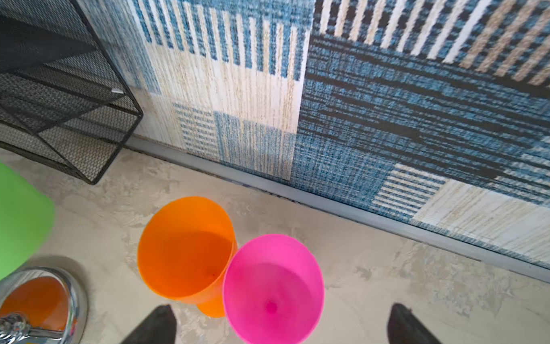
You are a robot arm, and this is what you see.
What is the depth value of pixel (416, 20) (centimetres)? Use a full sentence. Along the camera's viewing axis, pixel (416, 20) is 23cm out.
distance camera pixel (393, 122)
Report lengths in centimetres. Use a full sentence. In this image, the depth of pixel (393, 122) is roughly 32cm.
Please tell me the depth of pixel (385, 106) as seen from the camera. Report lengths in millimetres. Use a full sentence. The camera is separated from pixel (385, 106) by 305mm.
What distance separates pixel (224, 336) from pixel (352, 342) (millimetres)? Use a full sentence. The real-world distance between pixel (224, 336) and pixel (352, 342) is approximately 165mm.
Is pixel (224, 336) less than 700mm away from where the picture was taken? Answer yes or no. Yes.
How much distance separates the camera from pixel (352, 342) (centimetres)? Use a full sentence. Along the camera's viewing axis, pixel (352, 342) is 35cm out.
